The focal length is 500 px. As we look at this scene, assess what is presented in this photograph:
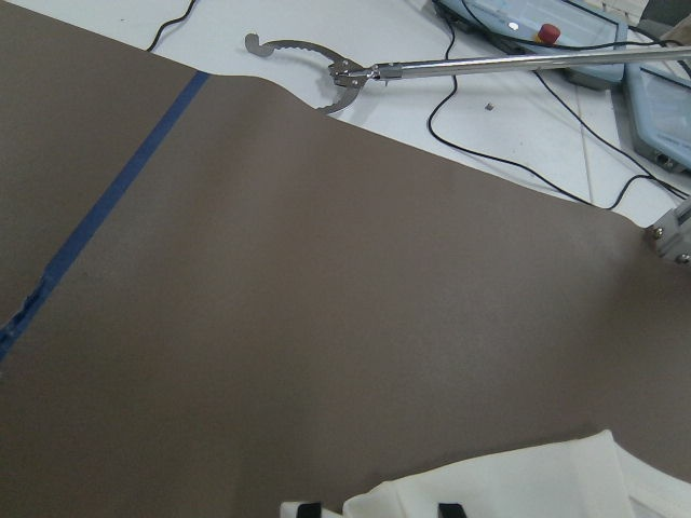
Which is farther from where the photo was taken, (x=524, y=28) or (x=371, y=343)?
(x=524, y=28)

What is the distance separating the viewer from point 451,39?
0.74m

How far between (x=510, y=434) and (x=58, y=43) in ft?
1.28

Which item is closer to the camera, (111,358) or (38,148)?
(111,358)

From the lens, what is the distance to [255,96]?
1.219ft

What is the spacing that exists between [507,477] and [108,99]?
0.33 meters

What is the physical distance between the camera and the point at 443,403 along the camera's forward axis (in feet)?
0.87

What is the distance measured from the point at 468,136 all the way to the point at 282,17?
288 mm

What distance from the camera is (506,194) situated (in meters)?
0.38

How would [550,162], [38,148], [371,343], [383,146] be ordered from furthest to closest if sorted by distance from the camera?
[550,162] → [383,146] → [38,148] → [371,343]

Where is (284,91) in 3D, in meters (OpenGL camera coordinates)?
(-0.047, 0.130, -0.383)

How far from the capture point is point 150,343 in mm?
244

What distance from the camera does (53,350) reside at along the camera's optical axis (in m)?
0.23

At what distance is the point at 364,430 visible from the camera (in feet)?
0.80

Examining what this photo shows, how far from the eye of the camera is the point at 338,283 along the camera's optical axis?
29.3 centimetres

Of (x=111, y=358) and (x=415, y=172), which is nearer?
(x=111, y=358)

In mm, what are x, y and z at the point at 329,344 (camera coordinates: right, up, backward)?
(-9, -44, -268)

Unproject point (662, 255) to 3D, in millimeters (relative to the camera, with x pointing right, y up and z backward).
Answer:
(238, 5, -377)

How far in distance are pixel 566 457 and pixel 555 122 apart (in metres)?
0.52

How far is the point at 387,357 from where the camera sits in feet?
0.89

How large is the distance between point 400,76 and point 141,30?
0.972 ft

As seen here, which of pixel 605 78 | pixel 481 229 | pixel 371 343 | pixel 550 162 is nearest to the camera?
pixel 371 343

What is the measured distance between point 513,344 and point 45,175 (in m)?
0.29
